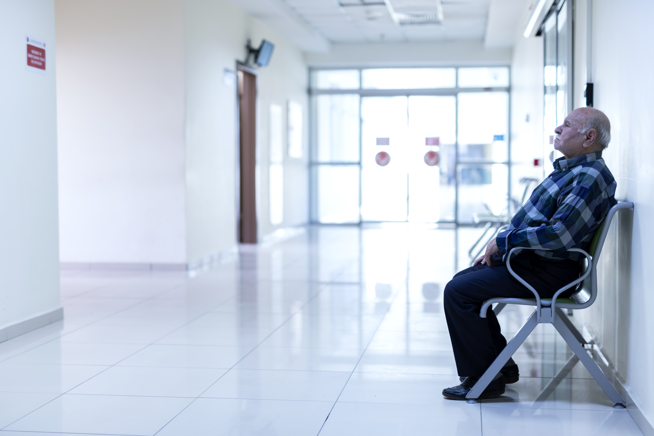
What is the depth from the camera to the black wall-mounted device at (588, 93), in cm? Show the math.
Edges: (588, 82), (588, 106)
Real size across the view ≈ 13.8 cm
Size in pixels = 106 - 82 = 24 px
Focal length ≈ 660 px
Distance = focal length · real size / size in pixels = 660 · 13.8 / 24 = 379.5 cm
